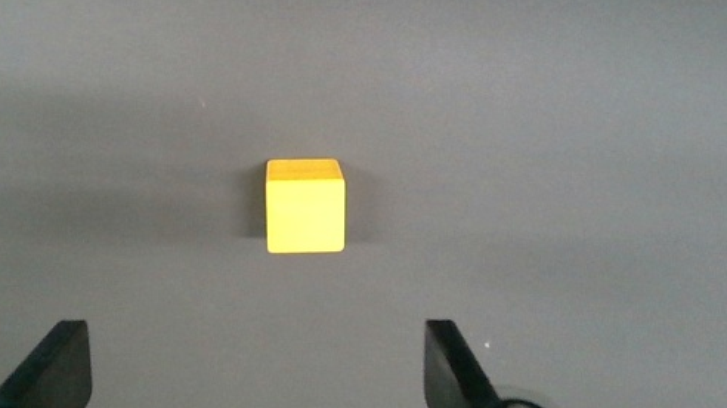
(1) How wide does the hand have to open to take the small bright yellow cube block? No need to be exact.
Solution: 5 centimeters
